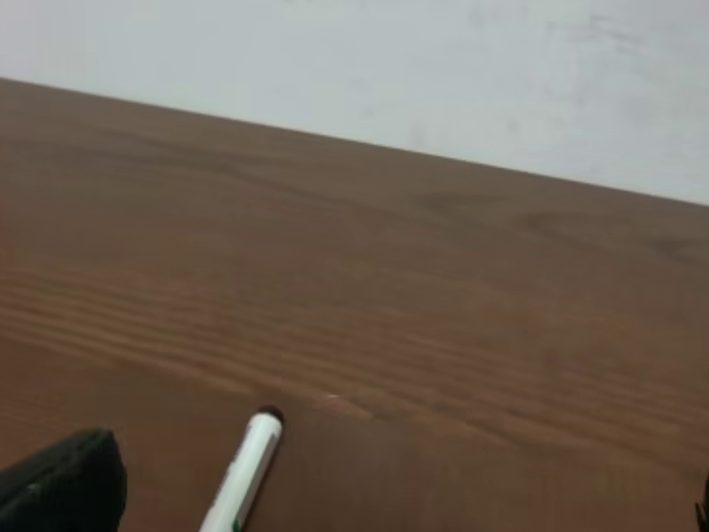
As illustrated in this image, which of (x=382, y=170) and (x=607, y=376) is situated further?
(x=382, y=170)

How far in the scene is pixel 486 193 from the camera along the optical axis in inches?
21.94

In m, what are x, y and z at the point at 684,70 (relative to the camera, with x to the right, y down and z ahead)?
(0.283, -0.168, 0.507)

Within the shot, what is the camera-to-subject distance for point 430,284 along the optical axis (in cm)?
43.1

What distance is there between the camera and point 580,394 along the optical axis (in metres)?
0.353

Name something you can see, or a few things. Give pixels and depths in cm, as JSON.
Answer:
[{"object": "white marker", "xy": [230, 505], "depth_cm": 26.7}]

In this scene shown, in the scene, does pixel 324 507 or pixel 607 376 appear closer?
pixel 324 507

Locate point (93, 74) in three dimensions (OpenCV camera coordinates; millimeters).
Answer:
(-267, -198, 660)

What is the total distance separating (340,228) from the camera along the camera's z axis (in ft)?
1.585

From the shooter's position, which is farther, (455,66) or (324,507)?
(455,66)

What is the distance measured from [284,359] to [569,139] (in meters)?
0.357

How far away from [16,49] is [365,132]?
375 mm

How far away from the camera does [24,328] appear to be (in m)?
0.363

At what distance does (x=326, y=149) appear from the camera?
0.607 metres

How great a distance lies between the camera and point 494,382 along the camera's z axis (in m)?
0.355

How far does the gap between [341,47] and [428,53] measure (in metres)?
0.082

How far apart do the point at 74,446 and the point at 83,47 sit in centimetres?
65.3

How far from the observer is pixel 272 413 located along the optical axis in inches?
12.73
